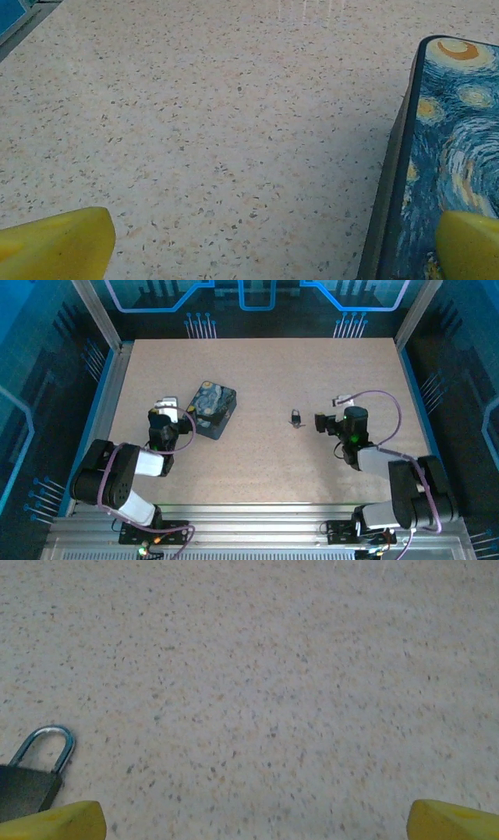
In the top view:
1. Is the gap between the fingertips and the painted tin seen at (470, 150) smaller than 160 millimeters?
Yes
